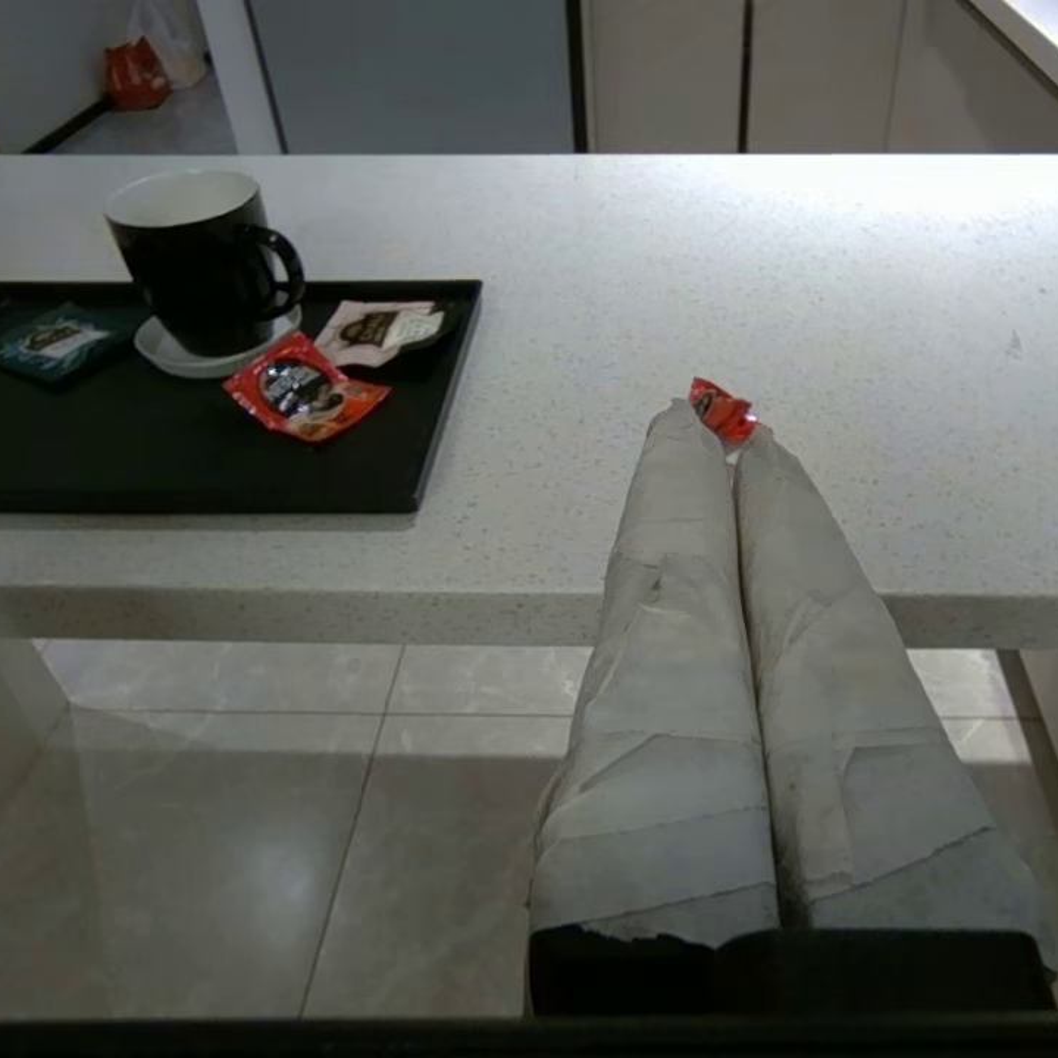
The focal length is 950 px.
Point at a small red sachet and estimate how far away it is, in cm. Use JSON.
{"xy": [287, 387], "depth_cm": 56.2}
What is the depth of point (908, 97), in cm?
200.7
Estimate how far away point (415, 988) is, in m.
1.162
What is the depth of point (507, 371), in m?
0.604
